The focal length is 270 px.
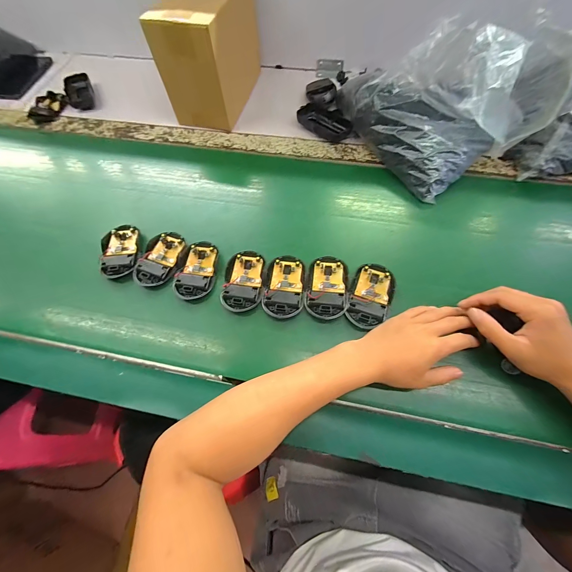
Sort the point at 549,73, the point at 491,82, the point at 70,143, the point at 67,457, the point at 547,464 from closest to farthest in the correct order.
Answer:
1. the point at 547,464
2. the point at 491,82
3. the point at 549,73
4. the point at 70,143
5. the point at 67,457

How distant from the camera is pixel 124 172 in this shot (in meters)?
0.506

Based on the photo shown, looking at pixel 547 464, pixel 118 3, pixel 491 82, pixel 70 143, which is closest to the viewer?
pixel 547 464

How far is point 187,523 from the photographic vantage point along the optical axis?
0.205 meters

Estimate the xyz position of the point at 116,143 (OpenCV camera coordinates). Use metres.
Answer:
(-0.341, -0.286, 0.536)

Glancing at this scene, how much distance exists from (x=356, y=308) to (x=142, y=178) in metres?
0.459

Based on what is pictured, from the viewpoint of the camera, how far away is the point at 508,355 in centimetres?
30.0

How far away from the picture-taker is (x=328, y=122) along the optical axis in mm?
519

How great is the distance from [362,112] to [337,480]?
629 mm

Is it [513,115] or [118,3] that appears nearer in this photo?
[513,115]

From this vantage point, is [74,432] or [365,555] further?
[74,432]

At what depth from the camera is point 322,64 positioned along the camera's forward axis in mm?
615

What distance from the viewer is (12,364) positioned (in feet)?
1.171

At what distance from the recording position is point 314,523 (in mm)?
413

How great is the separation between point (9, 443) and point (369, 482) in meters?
0.819

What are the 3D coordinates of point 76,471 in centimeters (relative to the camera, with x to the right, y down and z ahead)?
(-66.5, 58.8, 84.6)

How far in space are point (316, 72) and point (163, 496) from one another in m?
0.803

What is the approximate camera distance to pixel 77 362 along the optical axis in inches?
14.09

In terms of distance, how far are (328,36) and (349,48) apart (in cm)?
7.4

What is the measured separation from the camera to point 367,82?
0.474 meters

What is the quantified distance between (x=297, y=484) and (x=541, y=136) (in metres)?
0.700

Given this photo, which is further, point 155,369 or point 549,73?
point 549,73

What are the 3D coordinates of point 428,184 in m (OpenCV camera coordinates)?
(0.225, -0.160, 0.420)
